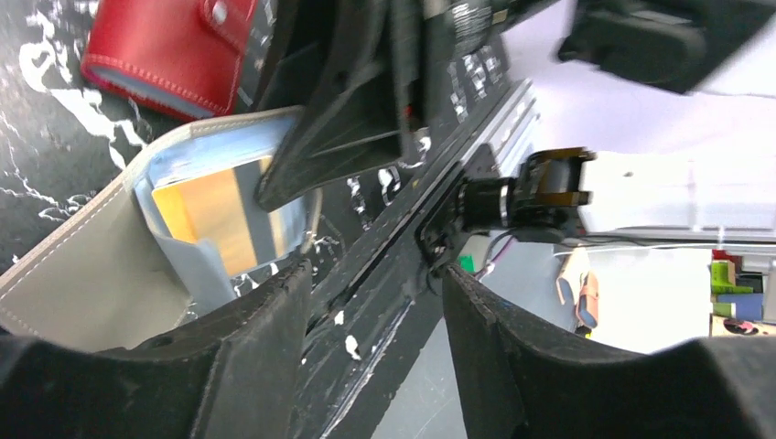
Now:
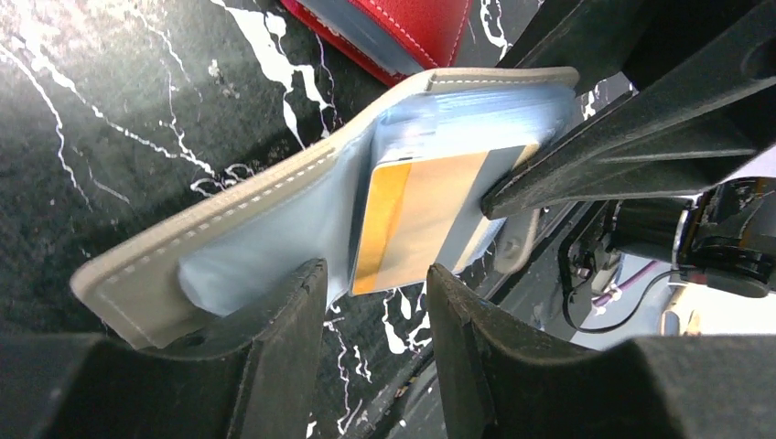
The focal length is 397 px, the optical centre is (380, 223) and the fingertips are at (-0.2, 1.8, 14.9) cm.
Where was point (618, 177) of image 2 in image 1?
[343, 163]
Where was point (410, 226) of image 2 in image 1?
[209, 225]
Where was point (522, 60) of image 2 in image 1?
[258, 106]
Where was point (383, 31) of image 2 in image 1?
[170, 94]
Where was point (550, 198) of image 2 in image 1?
[303, 187]
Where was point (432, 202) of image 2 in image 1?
[214, 207]
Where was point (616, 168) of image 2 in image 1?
[339, 158]
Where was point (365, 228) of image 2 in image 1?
[173, 232]
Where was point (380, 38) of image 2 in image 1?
[171, 98]
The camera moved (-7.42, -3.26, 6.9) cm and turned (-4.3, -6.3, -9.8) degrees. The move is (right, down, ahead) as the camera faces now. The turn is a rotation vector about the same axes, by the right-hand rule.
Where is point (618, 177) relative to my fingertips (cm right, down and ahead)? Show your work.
Same point in image 1: (343, 163)
Lens distortion: small
Corrected for the turn = (343, 163) rotated by (4.3, 6.3, 9.8) degrees = (400, 131)
Parallax in x = 400 - 618 = -218 px
Pixels from centre = 400 - 380 = 20 px
Depth = (focal length * move right - pixels from centre * move ahead) / parallax = (397 * (-7.42) - 20 * 6.9) / (-218) = (-2945.74 - 138) / (-218) = -3083.74 / (-218) = 14.1 cm
Right of the camera = (x - centre x) * depth / focal length = (618 - 380) * 14.1 / 397 = 8.5 cm
Down from the camera = (y - centre y) * depth / focal length = (177 - 223) * 14.1 / 397 = -1.6 cm
From the fingertips = (right, down, depth) - fingertips = (8.5, -1.6, 14.1) - (-0.2, 1.8, 14.9) = (8.7, -3.4, -0.8) cm
If I closed now, would that point be between the fingertips? no
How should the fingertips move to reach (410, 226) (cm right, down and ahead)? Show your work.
Same point in image 1: (209, 225)
Lens distortion: small
Corrected for the turn = (209, 225) rotated by (4.3, 6.3, 9.8) degrees = (262, 171)
Parallax in x = 262 - 410 = -148 px
Pixels from centre = 262 - 380 = -118 px
Depth = (focal length * move right - pixels from centre * move ahead) / parallax = (397 * (-7.42) - (-118) * 6.9) / (-148) = (-2945.74 - (-814.2)) / (-148) = -2131.54 / (-148) = 14.4 cm
Right of the camera = (x - centre x) * depth / focal length = (410 - 380) * 14.4 / 397 = 1.1 cm
Down from the camera = (y - centre y) * depth / focal length = (226 - 223) * 14.4 / 397 = 0.1 cm
From the fingertips = (right, down, depth) - fingertips = (1.1, 0.1, 14.4) - (-0.2, 1.8, 14.9) = (1.3, -1.7, -0.5) cm
If I closed now, would that point be between the fingertips? maybe
